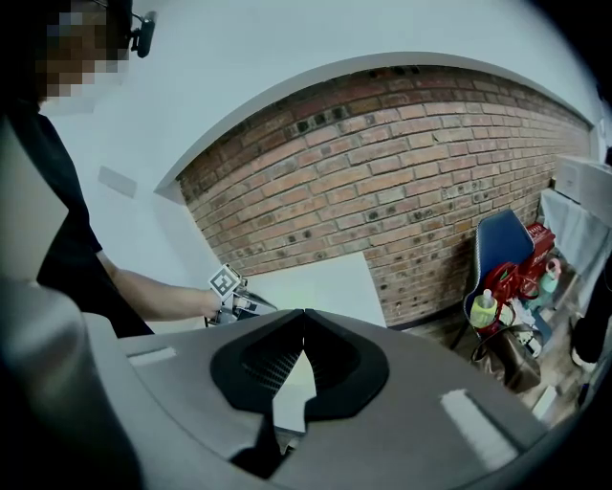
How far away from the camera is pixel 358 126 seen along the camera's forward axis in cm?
42.2

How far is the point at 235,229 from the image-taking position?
68.5 cm

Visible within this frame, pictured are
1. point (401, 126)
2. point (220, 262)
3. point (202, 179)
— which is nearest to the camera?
point (401, 126)

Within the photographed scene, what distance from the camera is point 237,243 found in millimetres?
723

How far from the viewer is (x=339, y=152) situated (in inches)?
18.70

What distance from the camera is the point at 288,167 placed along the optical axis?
0.525 metres

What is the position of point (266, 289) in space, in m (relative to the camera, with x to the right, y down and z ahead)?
(-0.194, 0.231, 0.653)

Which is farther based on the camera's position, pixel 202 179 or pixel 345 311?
pixel 202 179

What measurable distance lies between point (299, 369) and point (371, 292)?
32.4 cm

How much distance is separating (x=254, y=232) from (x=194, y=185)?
0.417 meters

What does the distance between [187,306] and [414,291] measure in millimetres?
1022

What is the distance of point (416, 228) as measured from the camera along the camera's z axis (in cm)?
54.4

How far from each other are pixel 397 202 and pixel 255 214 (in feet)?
2.005

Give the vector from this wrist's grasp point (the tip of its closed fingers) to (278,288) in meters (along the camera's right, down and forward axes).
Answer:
(-0.122, 0.163, 0.525)

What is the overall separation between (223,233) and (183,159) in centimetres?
40.5

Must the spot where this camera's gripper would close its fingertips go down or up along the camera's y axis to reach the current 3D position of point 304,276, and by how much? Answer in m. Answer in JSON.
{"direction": "down", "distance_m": 0.106}

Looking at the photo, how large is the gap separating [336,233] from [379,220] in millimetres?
190

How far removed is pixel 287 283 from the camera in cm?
64.0

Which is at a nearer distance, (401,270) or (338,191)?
(338,191)

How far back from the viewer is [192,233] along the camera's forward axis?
27.32 inches

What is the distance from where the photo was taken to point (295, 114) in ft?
1.410

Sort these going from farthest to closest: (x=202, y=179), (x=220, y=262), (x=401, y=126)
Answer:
(x=220, y=262)
(x=202, y=179)
(x=401, y=126)

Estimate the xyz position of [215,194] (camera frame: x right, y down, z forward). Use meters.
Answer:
(-0.447, -0.226, 0.619)

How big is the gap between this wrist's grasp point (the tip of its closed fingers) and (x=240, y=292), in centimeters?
30.1

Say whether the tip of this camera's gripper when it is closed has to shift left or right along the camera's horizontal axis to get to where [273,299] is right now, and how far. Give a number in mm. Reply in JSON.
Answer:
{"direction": "left", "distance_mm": 138}

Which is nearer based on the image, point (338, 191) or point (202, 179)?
point (338, 191)

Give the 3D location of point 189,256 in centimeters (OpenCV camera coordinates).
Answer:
(-64.2, 8.8, 66.0)
